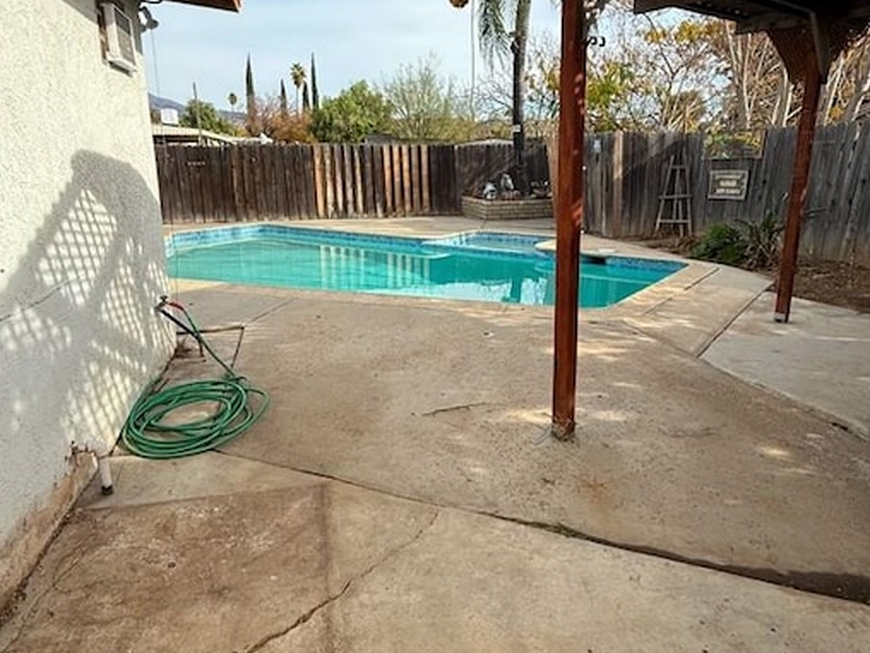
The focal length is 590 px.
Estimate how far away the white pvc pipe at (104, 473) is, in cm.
264.1
